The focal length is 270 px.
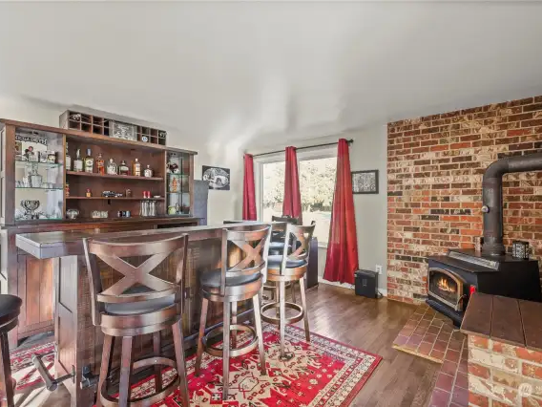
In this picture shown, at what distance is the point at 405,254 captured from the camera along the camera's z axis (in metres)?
3.42

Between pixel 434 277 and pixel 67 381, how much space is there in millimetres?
3091

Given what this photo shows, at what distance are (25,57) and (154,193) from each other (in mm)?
2158

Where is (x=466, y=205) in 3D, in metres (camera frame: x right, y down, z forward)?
(2.18, 0.03, 2.96)

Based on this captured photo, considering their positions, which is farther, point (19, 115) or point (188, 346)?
point (19, 115)

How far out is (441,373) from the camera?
74.3 inches

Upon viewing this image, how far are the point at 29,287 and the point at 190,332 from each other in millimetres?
1671

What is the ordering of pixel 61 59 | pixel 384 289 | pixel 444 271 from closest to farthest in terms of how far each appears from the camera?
1. pixel 61 59
2. pixel 444 271
3. pixel 384 289

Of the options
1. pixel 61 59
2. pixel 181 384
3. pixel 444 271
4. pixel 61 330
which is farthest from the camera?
pixel 444 271

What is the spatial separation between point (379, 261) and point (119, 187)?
3697 mm

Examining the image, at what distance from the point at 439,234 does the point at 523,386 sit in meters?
2.17

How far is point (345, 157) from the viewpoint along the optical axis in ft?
12.9

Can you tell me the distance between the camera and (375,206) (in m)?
3.77

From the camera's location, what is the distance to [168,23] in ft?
5.53

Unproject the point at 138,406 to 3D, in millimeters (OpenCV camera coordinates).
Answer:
(-646, 996, 1379)

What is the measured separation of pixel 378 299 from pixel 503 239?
61.3 inches

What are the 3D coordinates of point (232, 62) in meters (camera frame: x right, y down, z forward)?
(-0.29, -1.09, 2.13)

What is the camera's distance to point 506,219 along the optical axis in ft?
9.04

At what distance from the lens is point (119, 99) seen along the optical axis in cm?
293

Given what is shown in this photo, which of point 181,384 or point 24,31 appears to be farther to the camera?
point 24,31

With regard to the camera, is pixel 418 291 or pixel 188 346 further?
pixel 418 291

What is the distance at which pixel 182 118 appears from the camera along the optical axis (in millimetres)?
3622

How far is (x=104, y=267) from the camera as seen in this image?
1751 mm
